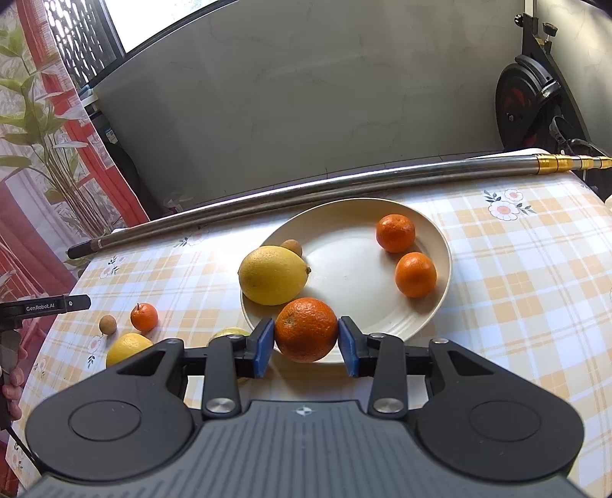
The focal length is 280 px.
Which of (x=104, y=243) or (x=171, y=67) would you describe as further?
(x=171, y=67)

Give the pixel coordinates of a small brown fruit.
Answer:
[293,247]

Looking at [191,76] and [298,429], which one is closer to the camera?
[298,429]

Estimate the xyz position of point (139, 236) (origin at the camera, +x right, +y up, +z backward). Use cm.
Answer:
(-30.6, 3.1, -46.8)

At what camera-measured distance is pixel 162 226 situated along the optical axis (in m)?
0.448

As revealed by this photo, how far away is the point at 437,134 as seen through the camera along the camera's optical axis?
3.909ft

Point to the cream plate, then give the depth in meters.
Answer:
(444, 276), 0.214 meters

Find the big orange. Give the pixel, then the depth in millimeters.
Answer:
[306,330], 125 millimeters

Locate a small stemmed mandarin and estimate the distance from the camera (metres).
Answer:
[144,317], 0.287 metres

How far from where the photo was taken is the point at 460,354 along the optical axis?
75 millimetres

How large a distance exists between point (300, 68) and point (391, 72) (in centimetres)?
40.5

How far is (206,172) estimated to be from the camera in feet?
4.873

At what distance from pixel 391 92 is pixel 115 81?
1436 mm

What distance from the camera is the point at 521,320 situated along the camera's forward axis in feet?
0.592

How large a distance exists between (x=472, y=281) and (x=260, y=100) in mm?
1262

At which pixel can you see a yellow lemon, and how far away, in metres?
[124, 347], 0.221 metres

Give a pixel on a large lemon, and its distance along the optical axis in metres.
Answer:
(272,275), 0.239 metres

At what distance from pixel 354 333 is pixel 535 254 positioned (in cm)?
23.8

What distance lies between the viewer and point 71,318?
36.9cm

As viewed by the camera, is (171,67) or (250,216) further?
(171,67)

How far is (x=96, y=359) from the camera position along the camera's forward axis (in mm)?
285

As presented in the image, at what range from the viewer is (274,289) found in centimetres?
24.1

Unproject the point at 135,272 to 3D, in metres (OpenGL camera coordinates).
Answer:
(-0.269, -0.031, -0.401)
